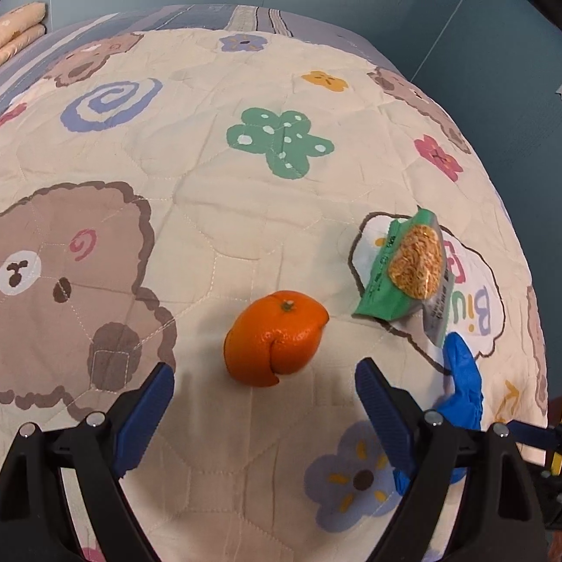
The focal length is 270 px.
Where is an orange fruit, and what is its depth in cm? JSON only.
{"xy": [275, 336], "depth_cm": 12.8}
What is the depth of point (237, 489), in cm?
12.3
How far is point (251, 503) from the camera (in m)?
0.120
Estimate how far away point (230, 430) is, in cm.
13.6
